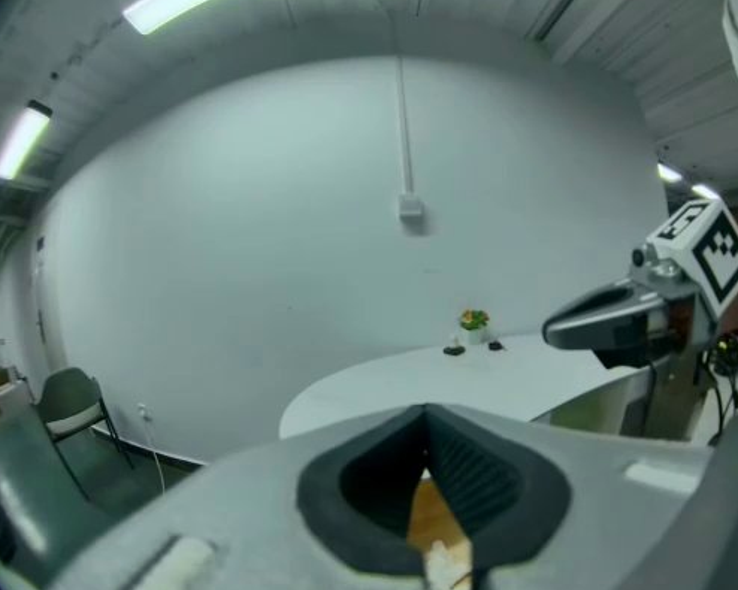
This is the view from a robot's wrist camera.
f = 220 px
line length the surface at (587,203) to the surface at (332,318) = 132.8 cm
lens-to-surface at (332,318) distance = 88.8 cm
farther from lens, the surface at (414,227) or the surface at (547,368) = The surface at (414,227)
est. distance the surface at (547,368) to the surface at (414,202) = 72.3 cm
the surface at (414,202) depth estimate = 79.6 cm
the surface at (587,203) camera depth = 74.4 cm
